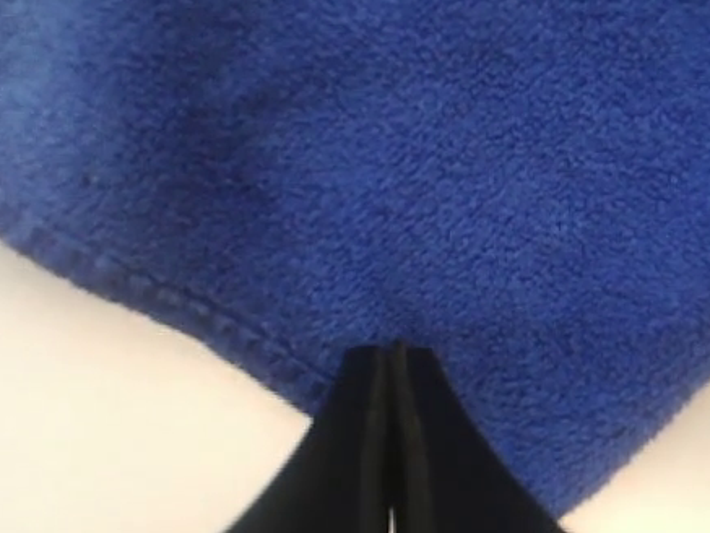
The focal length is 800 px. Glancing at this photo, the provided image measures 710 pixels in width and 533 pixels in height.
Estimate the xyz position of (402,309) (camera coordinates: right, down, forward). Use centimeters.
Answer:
(0.7, 0.6, 11.3)

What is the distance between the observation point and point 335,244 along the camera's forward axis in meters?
0.109

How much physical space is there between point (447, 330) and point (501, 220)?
1.8 centimetres

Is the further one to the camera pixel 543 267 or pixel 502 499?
pixel 543 267

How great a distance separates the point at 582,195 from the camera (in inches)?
4.39

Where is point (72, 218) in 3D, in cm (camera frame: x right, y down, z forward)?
(-3.6, -0.6, 10.3)

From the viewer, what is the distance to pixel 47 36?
0.097 m

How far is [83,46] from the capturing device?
9.7cm

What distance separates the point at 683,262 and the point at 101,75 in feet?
0.274

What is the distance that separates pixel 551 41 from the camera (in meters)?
0.104

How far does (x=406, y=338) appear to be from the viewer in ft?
0.379

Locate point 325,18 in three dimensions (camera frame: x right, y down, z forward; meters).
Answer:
(-0.004, -0.031, 0.099)

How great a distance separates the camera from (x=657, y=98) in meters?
0.107

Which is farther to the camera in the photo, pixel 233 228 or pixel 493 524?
pixel 233 228

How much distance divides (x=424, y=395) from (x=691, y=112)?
5.3 cm

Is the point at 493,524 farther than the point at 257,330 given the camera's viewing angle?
No

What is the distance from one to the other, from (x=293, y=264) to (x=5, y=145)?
0.039 meters

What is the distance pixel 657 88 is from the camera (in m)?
0.107

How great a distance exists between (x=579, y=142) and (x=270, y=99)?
0.043 meters

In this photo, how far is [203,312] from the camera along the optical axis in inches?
4.33

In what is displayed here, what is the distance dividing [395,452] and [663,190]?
0.177 feet
